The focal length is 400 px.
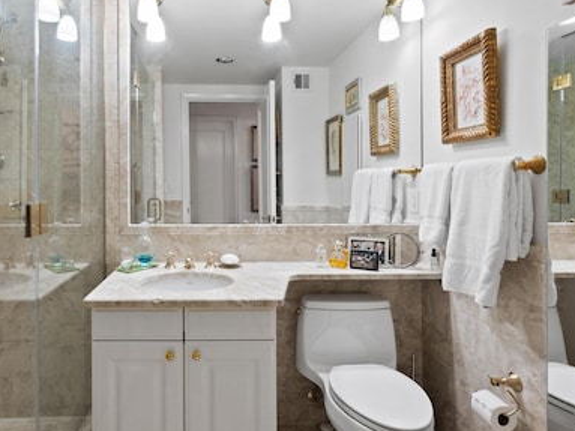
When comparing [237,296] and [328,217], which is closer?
[237,296]

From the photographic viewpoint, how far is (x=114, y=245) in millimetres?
1979

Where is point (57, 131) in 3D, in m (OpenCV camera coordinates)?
(-0.90, -0.33, 1.41)

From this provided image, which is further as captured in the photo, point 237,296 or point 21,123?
point 237,296

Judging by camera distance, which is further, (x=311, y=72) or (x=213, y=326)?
(x=311, y=72)

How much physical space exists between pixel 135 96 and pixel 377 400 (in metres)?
1.74

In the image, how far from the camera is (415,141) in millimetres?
2198

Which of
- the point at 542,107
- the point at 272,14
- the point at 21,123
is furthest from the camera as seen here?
the point at 272,14

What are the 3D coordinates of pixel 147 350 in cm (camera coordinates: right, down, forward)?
(-54, 51, 149)

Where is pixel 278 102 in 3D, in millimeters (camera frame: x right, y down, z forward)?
(-66, -619, 2173)

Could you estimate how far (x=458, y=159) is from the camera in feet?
6.44

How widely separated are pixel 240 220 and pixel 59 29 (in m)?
1.23

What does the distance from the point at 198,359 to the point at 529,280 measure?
121 centimetres

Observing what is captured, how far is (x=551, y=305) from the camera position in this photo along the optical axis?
4.96ft

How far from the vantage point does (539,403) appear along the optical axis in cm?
159

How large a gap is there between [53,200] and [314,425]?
5.68ft

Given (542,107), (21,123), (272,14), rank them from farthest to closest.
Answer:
(272,14), (542,107), (21,123)

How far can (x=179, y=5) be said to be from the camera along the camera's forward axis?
195cm

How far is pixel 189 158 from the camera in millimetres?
2096

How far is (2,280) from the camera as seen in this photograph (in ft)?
3.91

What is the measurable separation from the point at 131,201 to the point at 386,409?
1.44 meters

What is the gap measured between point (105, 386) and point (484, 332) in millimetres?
1517

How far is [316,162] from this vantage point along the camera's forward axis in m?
2.22
